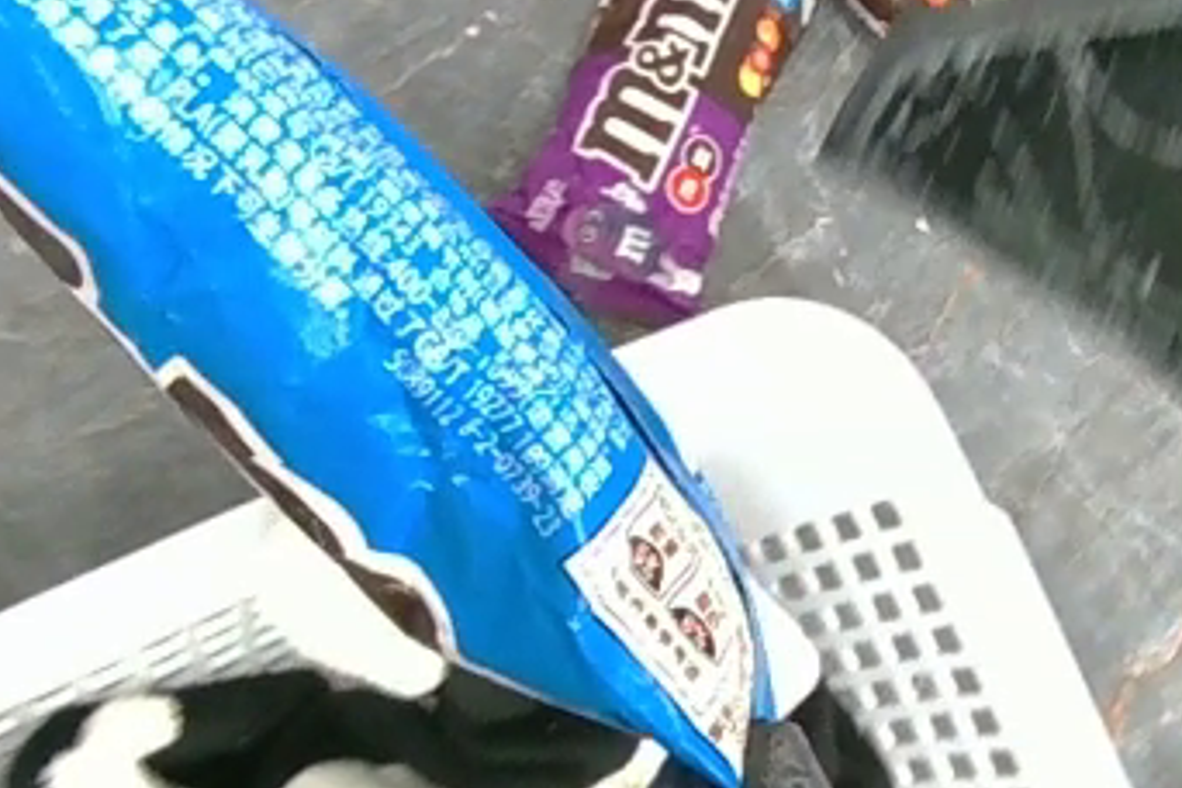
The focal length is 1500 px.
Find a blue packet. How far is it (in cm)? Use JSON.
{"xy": [222, 195], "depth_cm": 10.0}
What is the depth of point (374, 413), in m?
0.107
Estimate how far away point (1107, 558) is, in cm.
45.8
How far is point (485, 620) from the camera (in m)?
0.117
